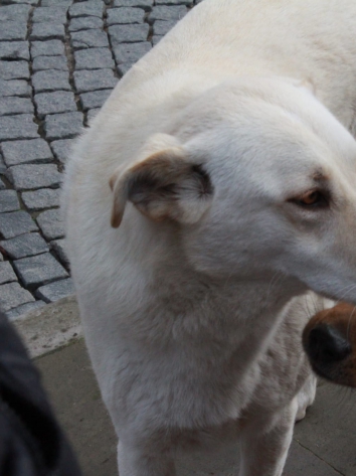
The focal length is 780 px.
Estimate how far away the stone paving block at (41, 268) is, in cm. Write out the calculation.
Edge pixels: (18, 277), (60, 263)
Physical span ≈ 24.7 cm
Apparent span = √((60 - 18)² + (277 - 263)²) = 44 px
Distance = focal length · physical span / apparent span = 780 · 24.7 / 44 = 437.9 cm
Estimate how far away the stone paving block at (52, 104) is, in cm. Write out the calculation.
Edge pixels: (35, 105), (74, 99)
Physical span ≈ 29.2 cm
Apparent span = √((74 - 35)² + (105 - 99)²) = 39 px
Distance = focal length · physical span / apparent span = 780 · 29.2 / 39 = 584.0 cm
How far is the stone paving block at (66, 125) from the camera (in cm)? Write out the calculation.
Edge pixels: (44, 127), (82, 123)
Physical span ≈ 27.2 cm
Apparent span = √((82 - 44)² + (127 - 123)²) = 38 px
Distance = focal length · physical span / apparent span = 780 · 27.2 / 38 = 558.3 cm
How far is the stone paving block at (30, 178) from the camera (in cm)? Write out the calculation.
Edge pixels: (10, 179), (60, 173)
Physical span ≈ 32.9 cm
Apparent span = √((60 - 10)² + (179 - 173)²) = 50 px
Distance = focal length · physical span / apparent span = 780 · 32.9 / 50 = 513.2 cm
